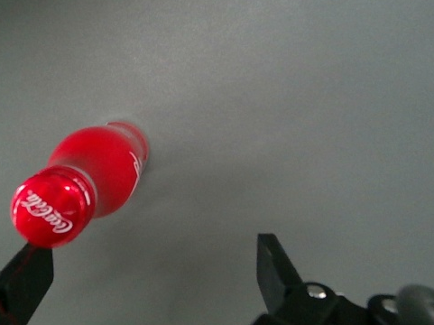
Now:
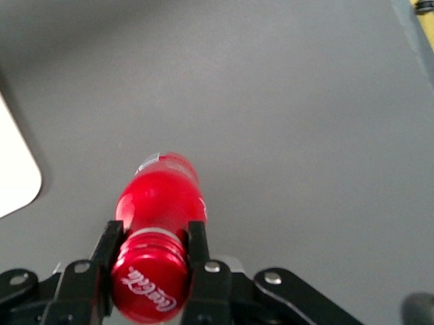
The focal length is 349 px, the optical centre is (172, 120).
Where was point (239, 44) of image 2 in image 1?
[210, 29]
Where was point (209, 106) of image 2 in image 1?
[164, 126]
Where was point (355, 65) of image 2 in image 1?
[392, 60]
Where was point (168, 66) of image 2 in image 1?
[98, 64]
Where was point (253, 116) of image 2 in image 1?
[234, 142]
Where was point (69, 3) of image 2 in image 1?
out of view
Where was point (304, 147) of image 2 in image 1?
[313, 190]
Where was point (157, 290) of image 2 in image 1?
moved
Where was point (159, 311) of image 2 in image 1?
moved
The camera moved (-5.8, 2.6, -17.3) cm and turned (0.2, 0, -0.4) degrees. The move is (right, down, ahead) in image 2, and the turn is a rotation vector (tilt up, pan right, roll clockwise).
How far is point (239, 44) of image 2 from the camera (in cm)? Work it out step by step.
Match in image 1: (210, 29)
Lens distortion: small
With the camera's turn undone = (210, 29) rotated by (-0.2, 0, 0.4) degrees = (211, 31)
Shift in x = 211 - 239 = -28 px
Pixels from centre = 211 - 172 = 39 px
Depth = (focal length * move right - pixels from centre * move ahead) / shift = (349 * (-5.8) - 39 * (-17.3)) / (-28) = (-2024.2 - (-674.7)) / (-28) = -1349.5 / (-28) = 48.2 cm
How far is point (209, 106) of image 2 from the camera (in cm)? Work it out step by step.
Match in image 1: (164, 126)
Lens distortion: small
With the camera's turn undone = (164, 126) rotated by (-0.2, 0, 0.4) degrees = (164, 127)
Shift in x = 164 - 209 = -45 px
Pixels from centre = 164 - 172 = -8 px
Depth = (focal length * move right - pixels from centre * move ahead) / shift = (349 * (-5.8) - (-8) * (-17.3)) / (-45) = (-2024.2 - 138.4) / (-45) = -2162.6 / (-45) = 48.1 cm
